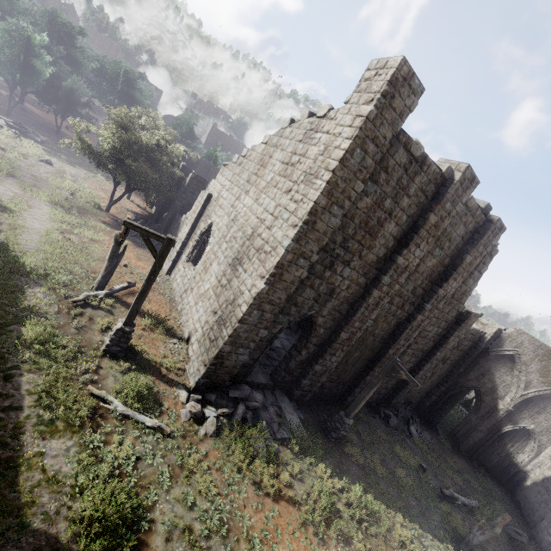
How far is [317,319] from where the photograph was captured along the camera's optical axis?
1166cm

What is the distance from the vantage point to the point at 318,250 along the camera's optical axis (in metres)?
9.30

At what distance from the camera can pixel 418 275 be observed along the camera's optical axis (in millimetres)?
12977

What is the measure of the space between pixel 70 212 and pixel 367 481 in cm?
2230

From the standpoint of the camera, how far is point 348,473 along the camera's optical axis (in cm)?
1120

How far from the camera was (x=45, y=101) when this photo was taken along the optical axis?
104 ft

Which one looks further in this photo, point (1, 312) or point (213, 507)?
point (1, 312)

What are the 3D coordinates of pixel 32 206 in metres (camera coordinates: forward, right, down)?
(15.84, -13.99, -3.99)

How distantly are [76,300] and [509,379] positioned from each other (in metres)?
27.1

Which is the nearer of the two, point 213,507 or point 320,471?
point 213,507

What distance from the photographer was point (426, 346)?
17234 mm

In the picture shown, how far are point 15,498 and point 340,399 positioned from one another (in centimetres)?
1330

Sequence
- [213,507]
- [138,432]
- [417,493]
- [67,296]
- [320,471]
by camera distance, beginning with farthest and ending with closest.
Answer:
[417,493] > [67,296] > [320,471] > [138,432] > [213,507]

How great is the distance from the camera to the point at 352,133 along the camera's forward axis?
7.87m

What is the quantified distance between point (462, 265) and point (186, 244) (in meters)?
15.2

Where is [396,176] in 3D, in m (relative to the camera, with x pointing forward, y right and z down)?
(9.54, 4.19, -3.44)

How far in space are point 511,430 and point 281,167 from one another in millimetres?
24883

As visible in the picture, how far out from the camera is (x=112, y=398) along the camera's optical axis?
26.5 ft

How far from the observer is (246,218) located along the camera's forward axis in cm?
1219

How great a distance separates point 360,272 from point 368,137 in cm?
514

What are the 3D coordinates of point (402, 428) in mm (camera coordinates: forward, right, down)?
(18047, 8318, 10010)

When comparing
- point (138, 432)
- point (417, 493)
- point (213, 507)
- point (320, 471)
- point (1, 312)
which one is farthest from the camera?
point (417, 493)
